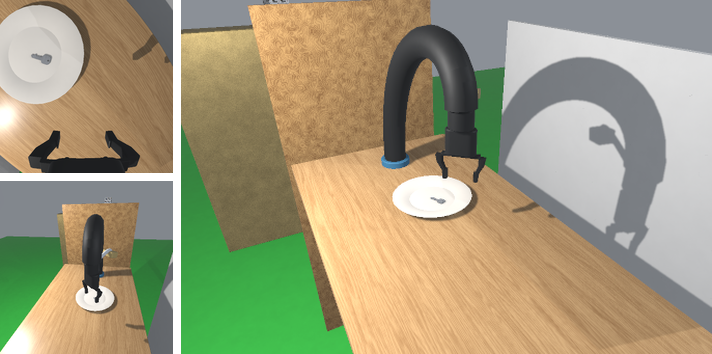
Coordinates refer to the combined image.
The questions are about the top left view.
What distance along the pointing axis separates the jaws from the key at pixel (x=43, y=58)?
(a) 59 mm
(b) 123 mm
Answer: (b)
Forward distance along the approach axis, fingertips to the plate at pixel (x=39, y=40)?
(a) 126 mm
(b) 218 mm
Answer: (a)
Does the key at pixel (x=43, y=58) appear on the right-hand side relative to the gripper?
(a) Yes
(b) No
Answer: (b)
Does the end effector need a leftward or rightward shift to align with the plate at pixel (x=39, y=40)?
(a) left
(b) right
Answer: (a)
vertical gripper-frame offset to the plate at pixel (x=39, y=40)?
(a) up by 136 mm
(b) down by 136 mm
Answer: (a)
